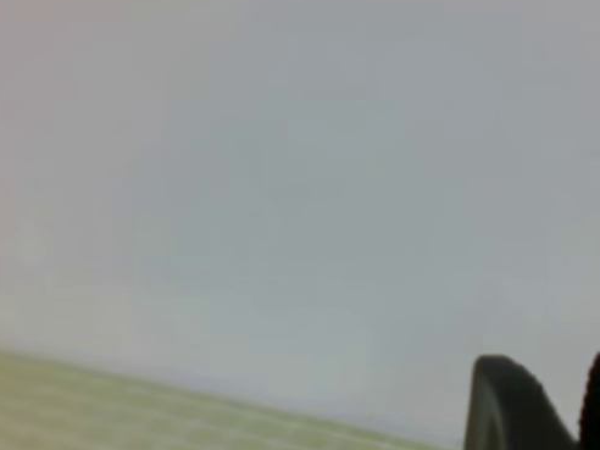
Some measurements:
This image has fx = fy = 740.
Query: Depth-wise, which is further back, the spot at <506, 292> or the spot at <242, 314>?
Result: The spot at <242, 314>.
Query: Is it the case that the spot at <482, 228> is closer to the camera than the spot at <242, 243>? (yes/no)
Result: Yes.
Query: the depth at the spot at <7, 415>?
Result: About 0.728 m.
